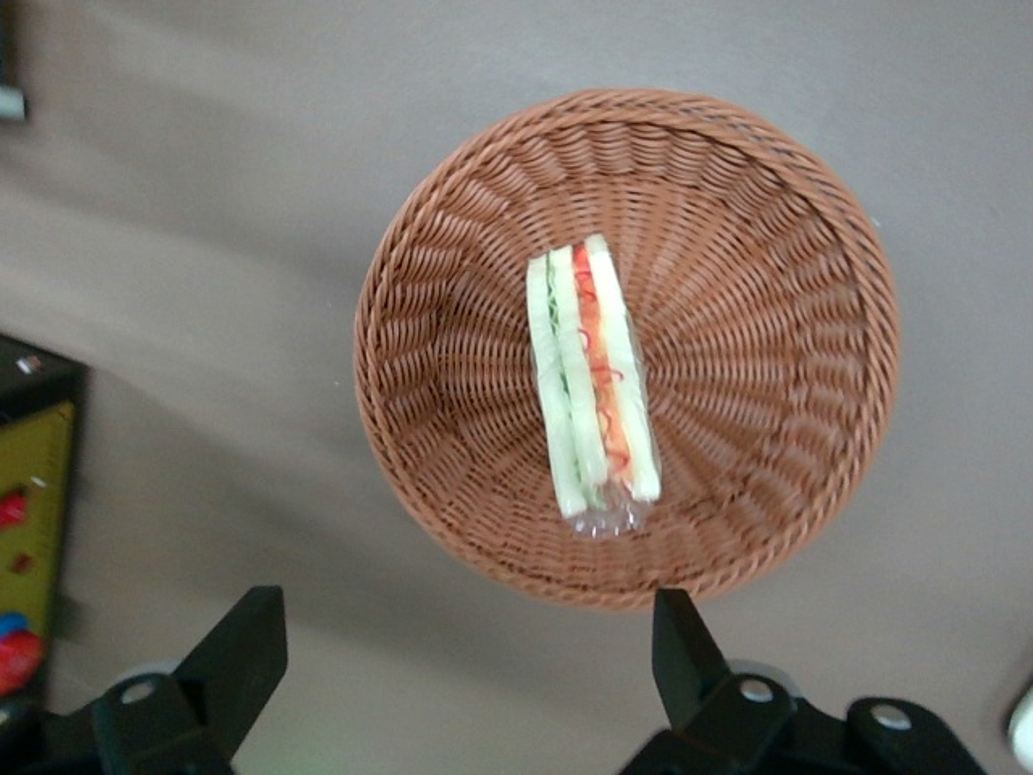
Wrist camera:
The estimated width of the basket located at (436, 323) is 11.4 inches.
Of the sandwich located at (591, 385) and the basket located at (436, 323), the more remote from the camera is the basket.
